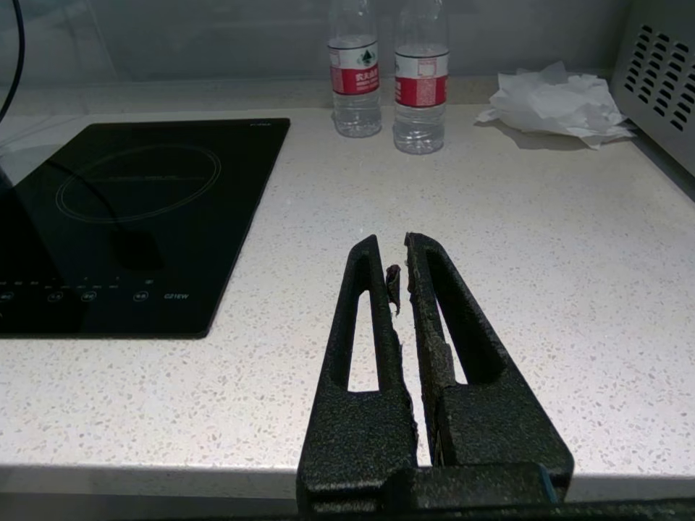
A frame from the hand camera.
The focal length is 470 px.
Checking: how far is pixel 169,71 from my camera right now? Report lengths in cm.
around 72.1 cm

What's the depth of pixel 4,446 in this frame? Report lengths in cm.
around 30.0 cm

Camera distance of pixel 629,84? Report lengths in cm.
around 56.9 cm

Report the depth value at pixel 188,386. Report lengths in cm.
around 32.5 cm

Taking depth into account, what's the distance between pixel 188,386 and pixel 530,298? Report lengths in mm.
around 266 mm

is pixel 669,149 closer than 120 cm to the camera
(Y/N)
Y

